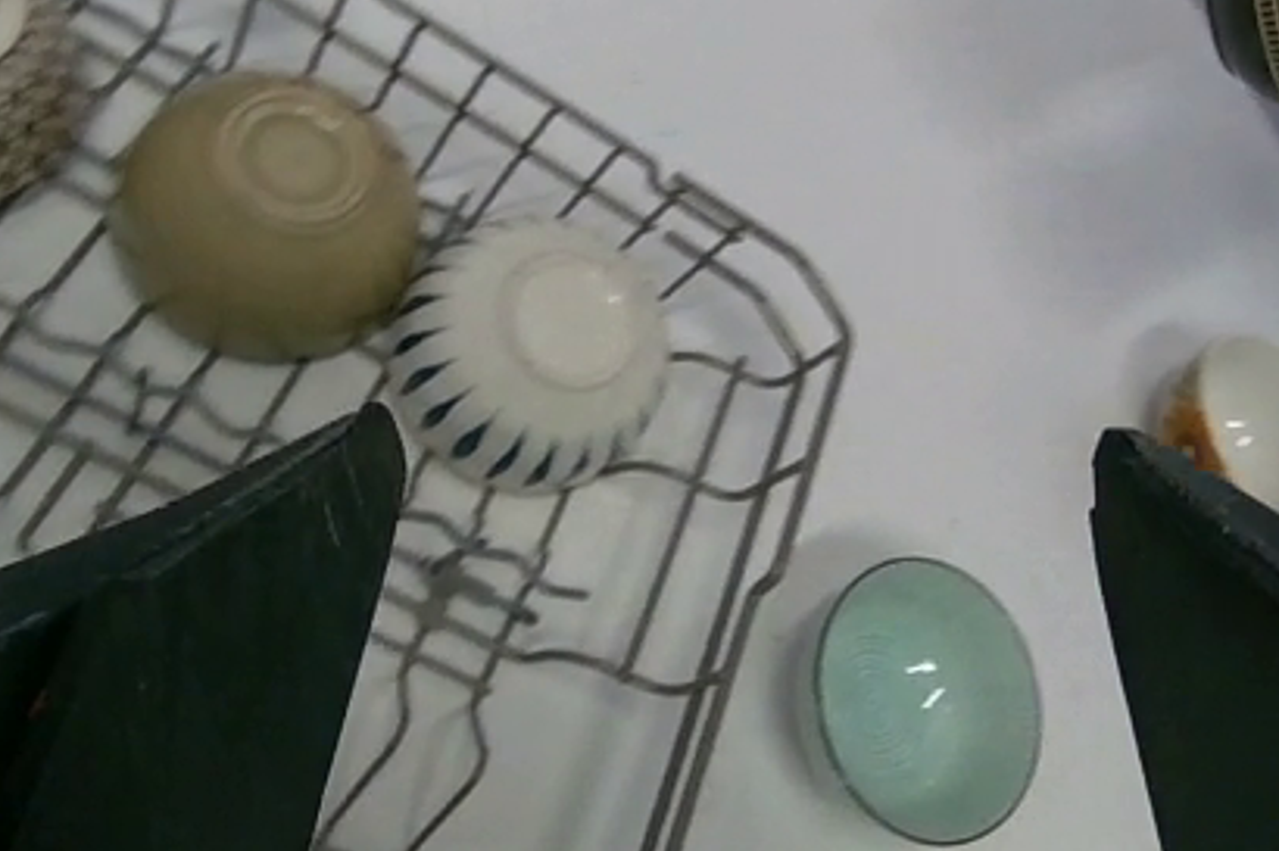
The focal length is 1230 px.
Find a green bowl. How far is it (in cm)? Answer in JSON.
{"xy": [924, 687], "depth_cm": 53.7}
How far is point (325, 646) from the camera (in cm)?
12.7
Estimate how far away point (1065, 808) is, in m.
0.576
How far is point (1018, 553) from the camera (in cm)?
62.5
